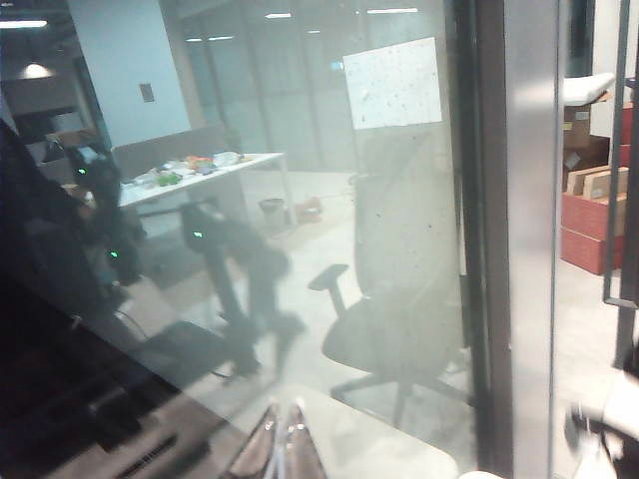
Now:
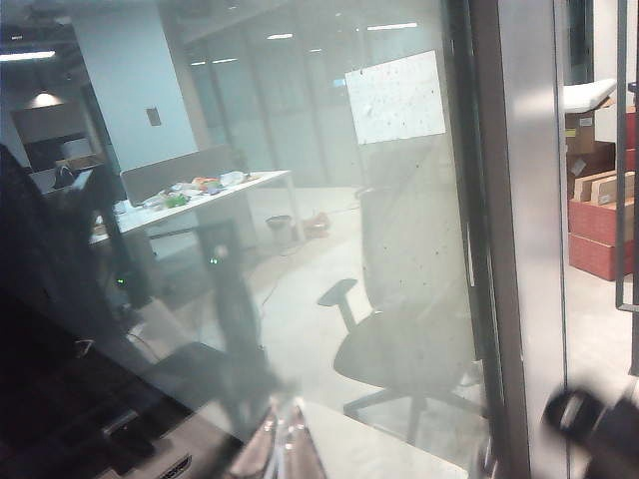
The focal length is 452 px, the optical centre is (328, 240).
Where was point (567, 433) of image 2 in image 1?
moved
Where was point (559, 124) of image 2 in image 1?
[558, 117]
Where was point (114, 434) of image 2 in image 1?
[100, 410]
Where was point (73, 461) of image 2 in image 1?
[59, 437]
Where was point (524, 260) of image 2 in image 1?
[516, 252]
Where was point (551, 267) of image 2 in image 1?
[542, 260]
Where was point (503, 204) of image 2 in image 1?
[498, 195]
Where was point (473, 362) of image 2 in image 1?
[461, 350]
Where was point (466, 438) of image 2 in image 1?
[451, 424]
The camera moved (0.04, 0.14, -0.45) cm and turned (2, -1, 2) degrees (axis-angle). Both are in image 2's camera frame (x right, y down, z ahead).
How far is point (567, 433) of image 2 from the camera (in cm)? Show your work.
In image 1: it moved, so can't triangulate
Depth by eye ≈ 36.5 cm
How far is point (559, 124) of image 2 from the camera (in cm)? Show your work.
In image 1: (558, 117)
Lens distortion: small
With the camera's turn undone = (558, 117) rotated by (-2, 1, -2) degrees = (562, 125)
Shift in x = 562 − 559 = 3 px, too small to triangulate
Depth by eye ≈ 82.8 cm
